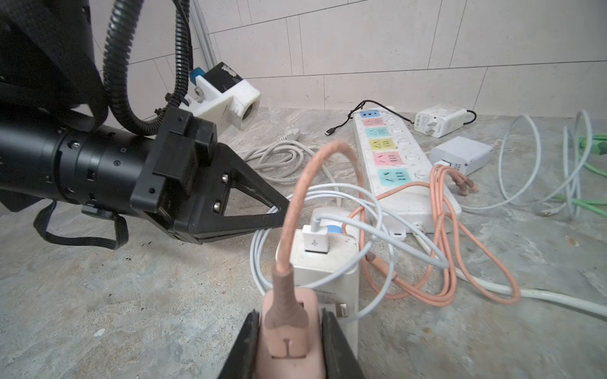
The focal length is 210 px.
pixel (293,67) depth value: 59.7 centimeters.
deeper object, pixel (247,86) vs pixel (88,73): Pixel (247,86).
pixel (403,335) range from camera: 16.1 centimeters.
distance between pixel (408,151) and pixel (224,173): 25.6 centimeters.
